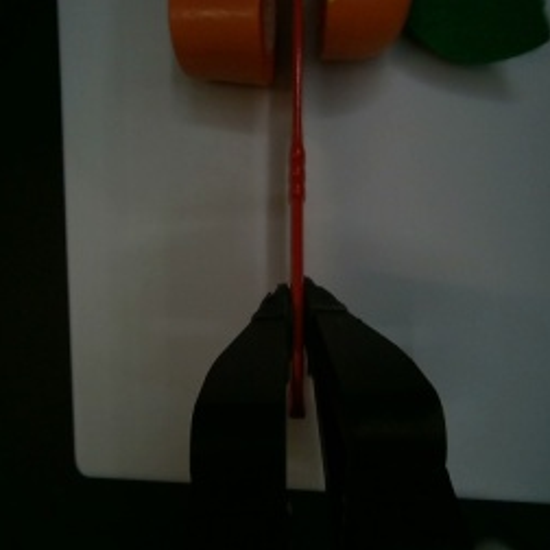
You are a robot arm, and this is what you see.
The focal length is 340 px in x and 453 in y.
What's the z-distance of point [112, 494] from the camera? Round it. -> About 17 centimetres.
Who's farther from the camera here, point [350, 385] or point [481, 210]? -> Point [481, 210].
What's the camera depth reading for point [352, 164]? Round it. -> About 16 centimetres.
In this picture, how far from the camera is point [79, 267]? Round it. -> About 18 centimetres.
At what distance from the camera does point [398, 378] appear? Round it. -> About 8 centimetres.
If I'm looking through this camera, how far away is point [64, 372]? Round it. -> About 18 centimetres.
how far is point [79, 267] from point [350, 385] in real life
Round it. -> About 15 centimetres.
